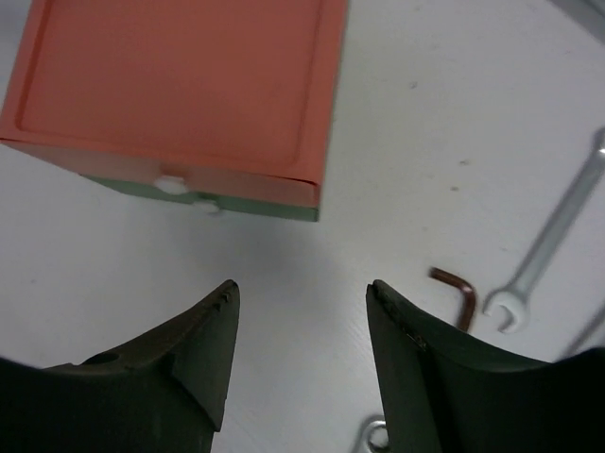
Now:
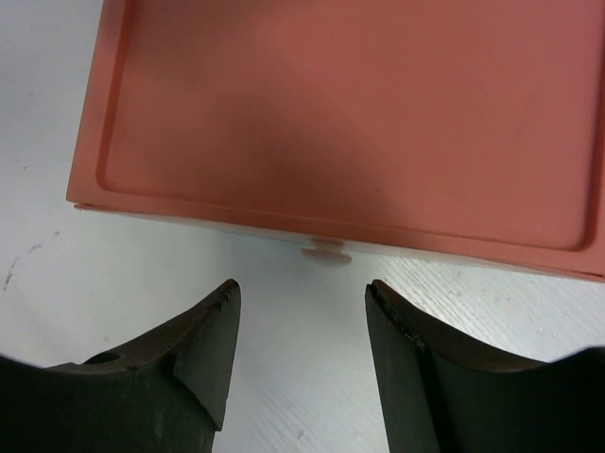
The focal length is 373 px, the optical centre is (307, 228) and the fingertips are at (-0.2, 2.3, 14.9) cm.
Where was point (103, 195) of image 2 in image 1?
[21, 134]
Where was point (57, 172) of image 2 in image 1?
out of view
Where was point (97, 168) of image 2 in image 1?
[17, 115]
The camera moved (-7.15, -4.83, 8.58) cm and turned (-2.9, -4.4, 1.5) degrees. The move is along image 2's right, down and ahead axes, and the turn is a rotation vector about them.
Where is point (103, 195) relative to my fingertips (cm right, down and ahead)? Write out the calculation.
Match in image 1: (21, 134)
Lens distortion: small
Without the rotation = (21, 134) rotated by (2.9, 4.4, -1.5) degrees = (58, 126)
Shift in y = 126 - 195 = -69 px
Pixels from centre = 126 - 228 = -102 px
Depth = (focal length · move down - pixels from centre · move ahead) / shift = (373 · (-4.83) - (-102) · 8.58) / (-69) = (-1801.59 - (-875.16)) / (-69) = -926.43 / (-69) = 13.4 cm
Right of the camera = (x - centre x) · depth / focal length = (103 - 307) · 13.4 / 373 = -7.3 cm
Down from the camera = (y - centre y) · depth / focal length = (195 - 228) · 13.4 / 373 = -1.2 cm
From the fingertips = (right, down, depth) - fingertips = (-7.3, -1.2, 13.4) - (-0.2, 2.3, 14.9) = (-7.1, -3.5, -1.5) cm
Is that point where the fingertips would close? no
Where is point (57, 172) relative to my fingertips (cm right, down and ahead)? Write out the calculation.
Match in image 1: out of view, so can't triangulate
Depth ≈ 29.4 cm
Right of the camera ≈ -20.0 cm
Down from the camera ≈ -4.5 cm
From the fingertips = (right, down, depth) - fingertips = (-20.0, -4.5, 29.4) - (-0.2, 2.3, 14.9) = (-19.8, -6.8, 14.5) cm
Is that point where the fingertips would close? no
